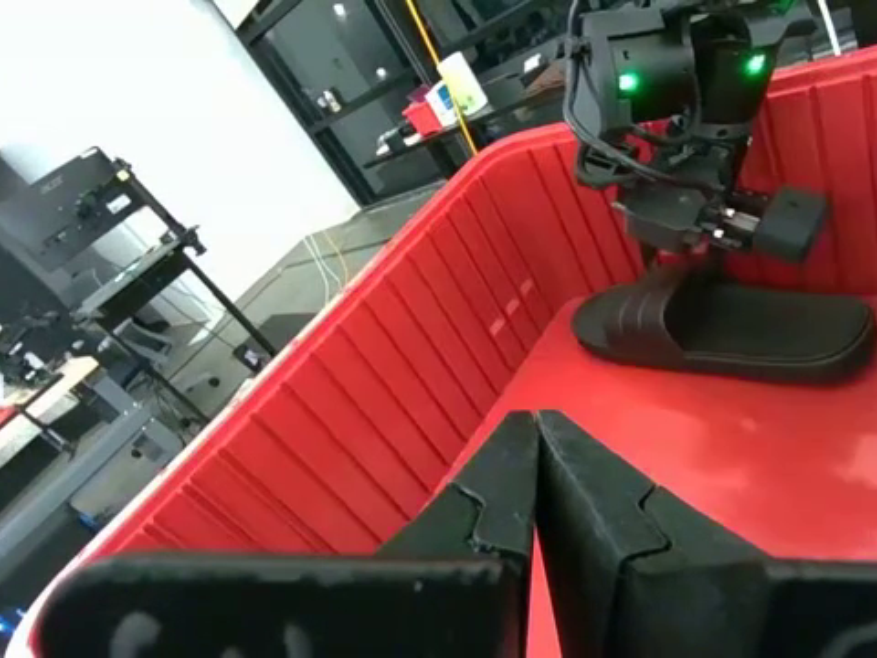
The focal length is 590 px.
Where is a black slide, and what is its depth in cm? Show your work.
Position in the image: (729, 329)
Endpoints: (579, 307), (871, 342)
Apparent size = sqrt((871 - 579)^2 + (342 - 307)^2) = 294 px
Real size: about 25.9 cm
Depth = focal length * real size / apparent size = 590 * 25.9 / 294 = 52.0 cm
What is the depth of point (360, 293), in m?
0.499
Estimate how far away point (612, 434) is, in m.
0.529
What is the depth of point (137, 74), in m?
4.274
